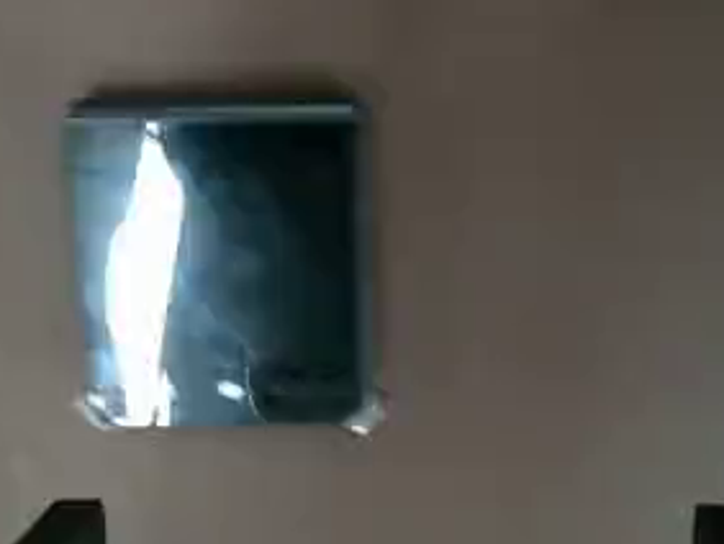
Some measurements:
**Question:** From the camera, how far is the black block at x=219, y=265 in centimeters? No need to be exact.
**Answer:** About 26 centimeters.

**Question:** Say how far the black block at x=219, y=265 is from the point at x=222, y=193. Report lengths in centimeters. No need to be exact.
**Answer:** About 2 centimeters.

**Question:** Could you estimate how far the point at x=581, y=109 is from the camera in centimeters? No need to be exact.
**Answer:** About 25 centimeters.

**Question:** What's the range from the camera to the point at x=273, y=280 in centimeters? No need to be exact.
**Answer:** About 26 centimeters.

**Question:** So how far is the point at x=458, y=352 from the point at x=548, y=522 in centimeters? No need to be exact.
**Answer:** About 6 centimeters.

**Question:** Estimate the camera's range to the point at x=458, y=352. Report lengths in centimeters. No need to be exact.
**Answer:** About 27 centimeters.

**Question:** What's the depth of the point at x=437, y=396 in this frame in centimeters? No need to be exact.
**Answer:** About 27 centimeters.

